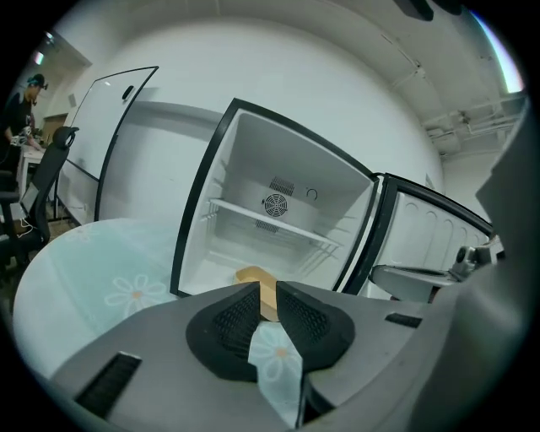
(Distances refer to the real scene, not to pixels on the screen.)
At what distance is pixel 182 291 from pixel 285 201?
411 millimetres

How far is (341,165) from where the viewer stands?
0.277 m

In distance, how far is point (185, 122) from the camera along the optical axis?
71.0cm

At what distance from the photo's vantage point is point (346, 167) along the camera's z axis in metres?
0.275

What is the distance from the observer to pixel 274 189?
1.472 ft

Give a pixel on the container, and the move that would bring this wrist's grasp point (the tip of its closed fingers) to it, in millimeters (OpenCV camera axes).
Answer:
(258, 277), offset (-44, 128, 247)

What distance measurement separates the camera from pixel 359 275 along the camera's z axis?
249mm

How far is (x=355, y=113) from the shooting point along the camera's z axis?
0.748 m

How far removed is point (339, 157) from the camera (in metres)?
0.257

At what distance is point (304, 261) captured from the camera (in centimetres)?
46.3

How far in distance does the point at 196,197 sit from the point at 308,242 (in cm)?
41.4

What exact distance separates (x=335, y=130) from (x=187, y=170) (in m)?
1.067

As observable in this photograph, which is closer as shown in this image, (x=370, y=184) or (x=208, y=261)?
(x=370, y=184)

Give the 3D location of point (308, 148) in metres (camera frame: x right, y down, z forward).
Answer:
(0.086, -0.155, 0.263)

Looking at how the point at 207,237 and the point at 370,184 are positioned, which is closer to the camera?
the point at 370,184

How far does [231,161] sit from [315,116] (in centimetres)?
78.6

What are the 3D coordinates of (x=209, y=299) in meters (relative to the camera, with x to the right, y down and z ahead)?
(-0.038, 0.052, 0.067)

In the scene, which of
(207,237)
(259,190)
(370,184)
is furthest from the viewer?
(259,190)
